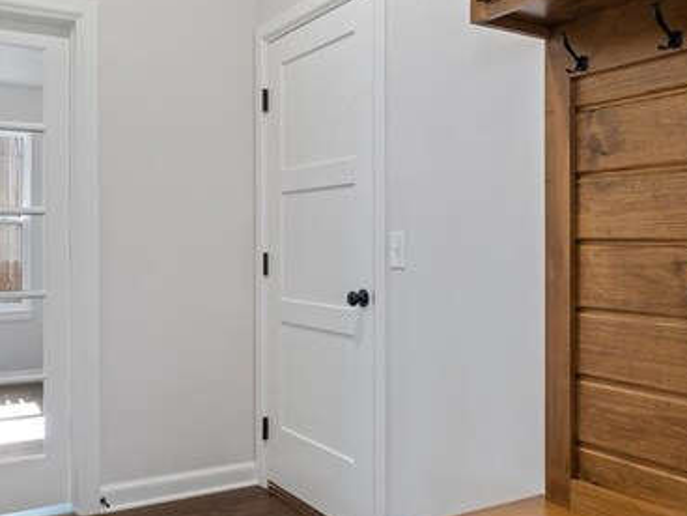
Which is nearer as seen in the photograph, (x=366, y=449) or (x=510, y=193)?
(x=510, y=193)

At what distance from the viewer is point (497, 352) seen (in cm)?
199

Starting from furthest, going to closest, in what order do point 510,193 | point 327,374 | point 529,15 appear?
1. point 327,374
2. point 510,193
3. point 529,15

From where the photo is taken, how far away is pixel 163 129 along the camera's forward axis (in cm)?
302

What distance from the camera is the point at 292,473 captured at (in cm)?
303

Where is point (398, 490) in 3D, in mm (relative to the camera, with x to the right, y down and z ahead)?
(184, 808, 2401)

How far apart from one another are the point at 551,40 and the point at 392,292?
102cm

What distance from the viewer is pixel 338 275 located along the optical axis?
2711mm

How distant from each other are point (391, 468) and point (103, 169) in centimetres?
172

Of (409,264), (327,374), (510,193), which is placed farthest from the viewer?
(327,374)

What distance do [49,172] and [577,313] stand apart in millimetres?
2194

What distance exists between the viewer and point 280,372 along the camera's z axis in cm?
311

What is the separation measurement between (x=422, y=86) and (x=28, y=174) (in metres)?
1.70

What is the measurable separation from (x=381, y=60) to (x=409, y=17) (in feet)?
0.60

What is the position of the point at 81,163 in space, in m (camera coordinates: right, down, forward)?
(-1.14, -0.41, 2.80)

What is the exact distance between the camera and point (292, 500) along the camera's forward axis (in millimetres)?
3007

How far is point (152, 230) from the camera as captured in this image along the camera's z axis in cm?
300

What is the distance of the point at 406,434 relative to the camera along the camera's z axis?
2363 millimetres

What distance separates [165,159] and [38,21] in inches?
31.6

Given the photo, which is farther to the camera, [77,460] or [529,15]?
[77,460]

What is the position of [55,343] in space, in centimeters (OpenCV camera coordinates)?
(-126, 37, 283)

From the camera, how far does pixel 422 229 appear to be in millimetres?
2275

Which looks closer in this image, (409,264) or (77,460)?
(409,264)
